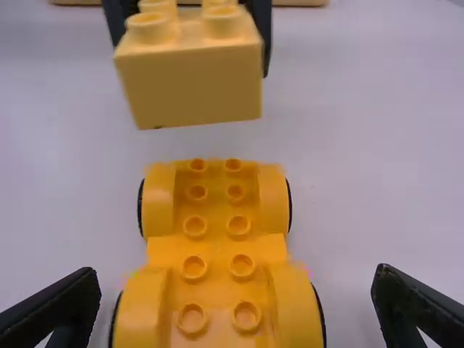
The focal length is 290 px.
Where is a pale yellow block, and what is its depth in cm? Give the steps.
Pixel: (192, 84)
Edges: (115, 64), (263, 64)
Size in pixels = 263 - 115 = 148 px
Physical size ~ 3.4 cm
Distance = focal length * physical size / size in pixels = 290 * 3.4 / 148 = 6.7 cm
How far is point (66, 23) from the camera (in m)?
0.323
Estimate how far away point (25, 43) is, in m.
0.280
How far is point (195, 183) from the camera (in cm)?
11.8
